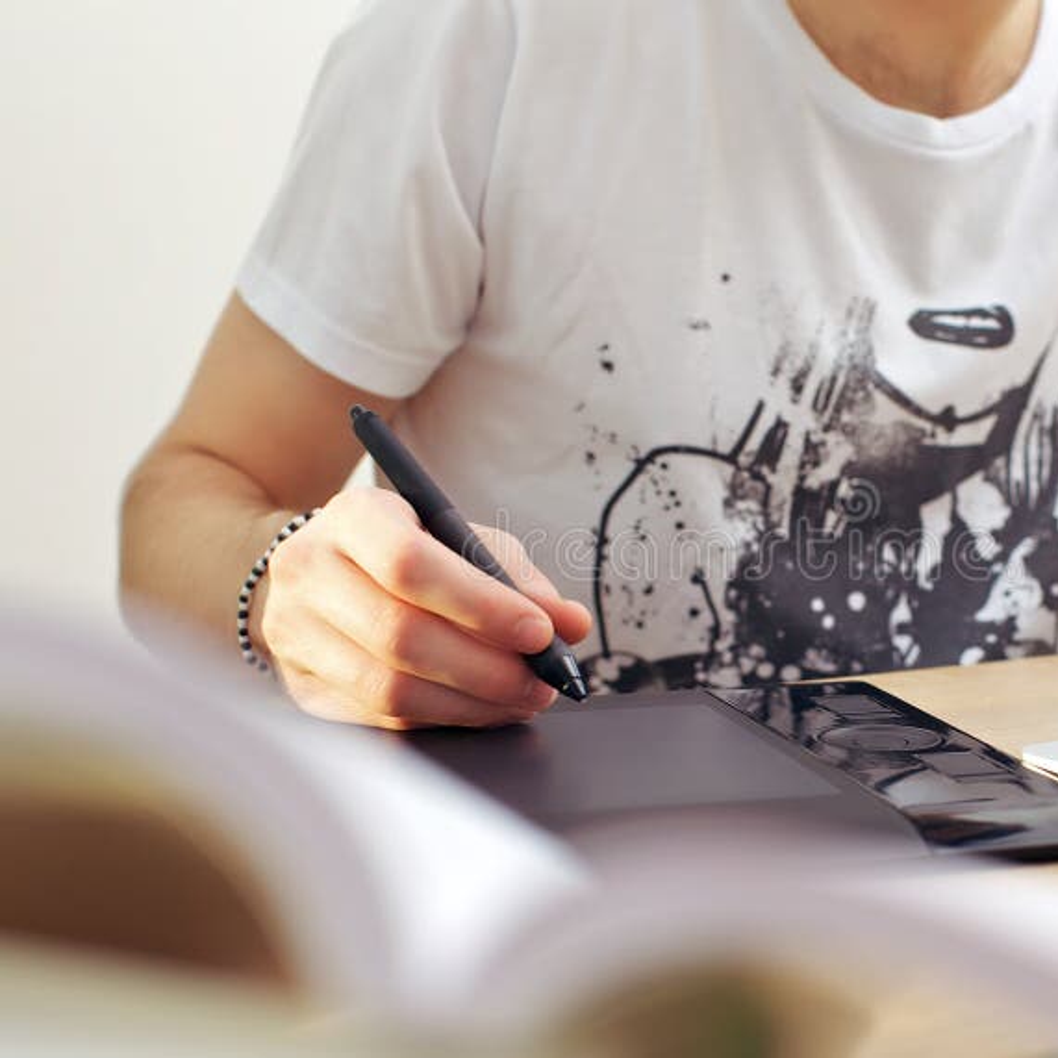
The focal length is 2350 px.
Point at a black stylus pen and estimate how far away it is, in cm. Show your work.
Location: (454, 538)
Endpoints: (354, 408), (584, 697)
Size in the image = √((584 − 354)² + (697 − 408)²) = 369 px
True size ≈ 13.2 cm
Depth = focal length × true size / size in the image = 2350 × 13.2 / 369 = 84.1 cm
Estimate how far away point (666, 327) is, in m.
1.14
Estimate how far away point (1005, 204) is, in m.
1.19
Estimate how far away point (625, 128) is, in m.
1.12
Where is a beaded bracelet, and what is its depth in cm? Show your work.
Location: (252, 586)
Endpoints: (243, 660), (304, 512)
Size in the image = √((304 − 243)² + (660 − 512)²) = 160 px
True size ≈ 6.3 cm
Depth = focal length × true size / size in the image = 2350 × 6.3 / 160 = 92.5 cm
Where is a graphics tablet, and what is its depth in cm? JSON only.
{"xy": [775, 771], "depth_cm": 76.9}
